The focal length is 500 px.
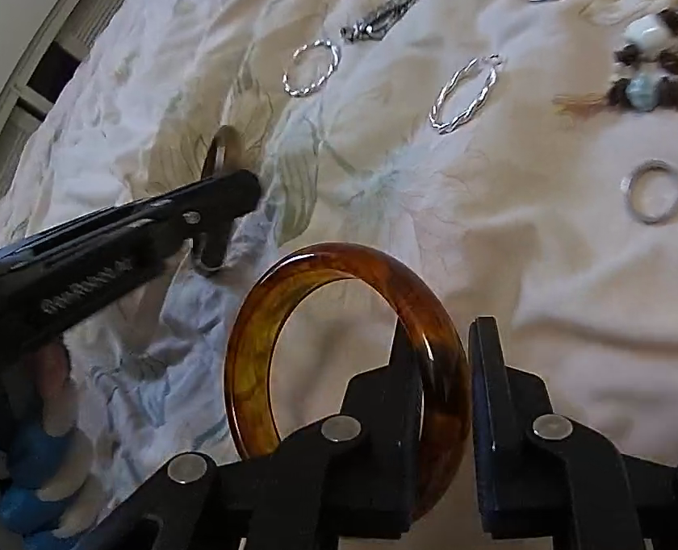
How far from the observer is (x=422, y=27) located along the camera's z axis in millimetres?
221

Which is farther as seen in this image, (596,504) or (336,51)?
(336,51)

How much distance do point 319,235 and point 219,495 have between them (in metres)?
0.150

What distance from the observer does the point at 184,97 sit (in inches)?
12.20

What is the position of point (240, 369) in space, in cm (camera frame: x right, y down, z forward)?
(-2.9, 2.8, 14.4)

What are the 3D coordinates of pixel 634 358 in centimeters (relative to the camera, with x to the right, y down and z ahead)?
(8.0, 2.6, 12.1)

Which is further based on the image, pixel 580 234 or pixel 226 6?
pixel 226 6

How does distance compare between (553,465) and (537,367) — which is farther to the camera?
(537,367)

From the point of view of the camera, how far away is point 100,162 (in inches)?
16.13

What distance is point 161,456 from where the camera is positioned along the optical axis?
20.5 centimetres

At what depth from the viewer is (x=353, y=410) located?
0.301 ft

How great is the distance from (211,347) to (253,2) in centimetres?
24.2

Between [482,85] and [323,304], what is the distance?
0.107m

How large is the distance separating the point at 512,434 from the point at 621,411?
6.1 cm

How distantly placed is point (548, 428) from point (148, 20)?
662 millimetres

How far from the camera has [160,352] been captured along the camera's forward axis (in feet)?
0.853

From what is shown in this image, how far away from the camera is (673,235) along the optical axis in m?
0.122

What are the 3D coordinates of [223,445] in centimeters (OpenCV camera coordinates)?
(-5.2, 7.3, 20.1)

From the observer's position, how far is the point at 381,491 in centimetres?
7.3

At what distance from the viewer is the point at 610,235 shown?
0.136 metres

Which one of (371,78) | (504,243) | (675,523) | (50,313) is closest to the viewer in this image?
(675,523)

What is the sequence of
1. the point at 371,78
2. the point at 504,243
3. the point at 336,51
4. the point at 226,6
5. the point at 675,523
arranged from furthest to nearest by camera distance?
the point at 226,6 > the point at 336,51 > the point at 371,78 > the point at 504,243 > the point at 675,523

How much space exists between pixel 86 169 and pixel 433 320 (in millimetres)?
439
